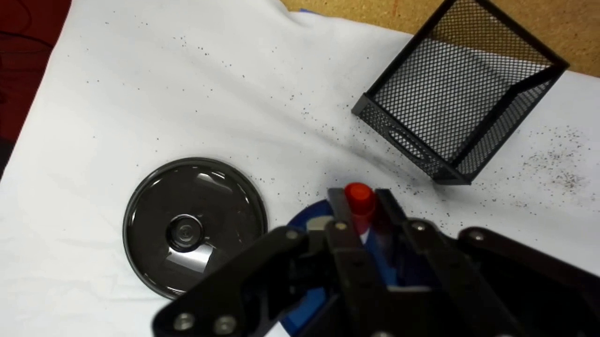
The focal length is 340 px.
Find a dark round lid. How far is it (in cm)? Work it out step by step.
Location: (194, 220)
Edge pixels: (129, 261), (244, 177)
Size in the image = √((244 − 129)² + (261 − 177)²) = 142 px
Actual size ≈ 11.7 cm
Depth = focal length × actual size / size in the image = 340 × 11.7 / 142 = 28.0 cm
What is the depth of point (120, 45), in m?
0.299
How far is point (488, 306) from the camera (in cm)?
7.9
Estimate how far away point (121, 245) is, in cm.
29.3
